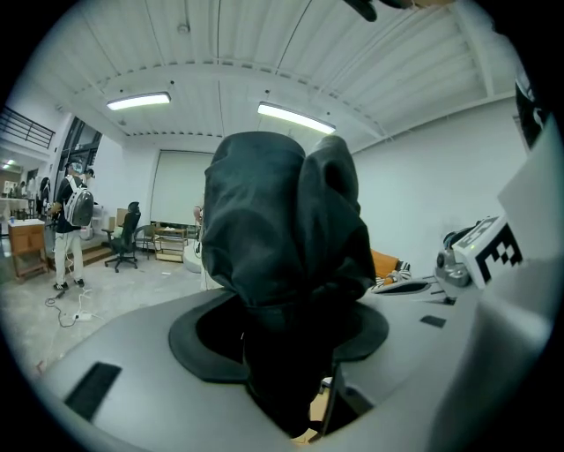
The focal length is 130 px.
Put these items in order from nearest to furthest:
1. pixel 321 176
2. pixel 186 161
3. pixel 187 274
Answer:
pixel 321 176 → pixel 187 274 → pixel 186 161

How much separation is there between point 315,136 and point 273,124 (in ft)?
2.98

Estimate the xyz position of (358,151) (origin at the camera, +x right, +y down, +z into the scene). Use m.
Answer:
(1.669, -1.543, 2.410)

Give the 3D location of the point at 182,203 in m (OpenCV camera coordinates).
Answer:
(-2.277, -0.462, 2.681)

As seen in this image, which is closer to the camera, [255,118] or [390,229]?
[390,229]

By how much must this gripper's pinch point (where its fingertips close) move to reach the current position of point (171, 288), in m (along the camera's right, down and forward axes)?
(-1.477, 0.824, 1.277)

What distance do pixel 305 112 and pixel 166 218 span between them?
358.3 cm

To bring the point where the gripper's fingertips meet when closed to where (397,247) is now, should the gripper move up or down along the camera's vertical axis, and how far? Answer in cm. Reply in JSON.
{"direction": "down", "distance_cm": 32.1}

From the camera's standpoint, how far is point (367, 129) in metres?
1.61

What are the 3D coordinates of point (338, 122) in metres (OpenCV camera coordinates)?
(0.999, -1.729, 1.842)

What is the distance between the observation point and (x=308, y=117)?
1.47 m

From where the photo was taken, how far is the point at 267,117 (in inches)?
78.80

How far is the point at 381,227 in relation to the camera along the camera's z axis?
6.388ft

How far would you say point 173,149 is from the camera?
2397 mm

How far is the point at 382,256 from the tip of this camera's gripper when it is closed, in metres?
2.27

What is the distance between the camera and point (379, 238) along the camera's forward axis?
196.2 cm

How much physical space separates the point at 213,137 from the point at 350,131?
2.94 meters

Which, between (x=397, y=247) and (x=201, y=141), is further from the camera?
(x=201, y=141)

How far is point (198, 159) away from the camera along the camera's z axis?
2728 mm

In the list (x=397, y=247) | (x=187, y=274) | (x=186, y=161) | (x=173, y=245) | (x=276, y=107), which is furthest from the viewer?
(x=186, y=161)

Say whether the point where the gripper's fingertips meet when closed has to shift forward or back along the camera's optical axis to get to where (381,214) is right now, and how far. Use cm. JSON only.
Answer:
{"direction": "forward", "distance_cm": 185.1}

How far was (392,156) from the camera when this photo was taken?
170.6 centimetres

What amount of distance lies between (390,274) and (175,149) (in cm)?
459.7

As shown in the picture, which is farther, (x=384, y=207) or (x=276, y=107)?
(x=384, y=207)

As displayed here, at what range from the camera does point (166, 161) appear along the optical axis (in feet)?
8.05

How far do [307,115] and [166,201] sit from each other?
335.6 cm

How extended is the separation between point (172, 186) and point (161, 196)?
351 millimetres
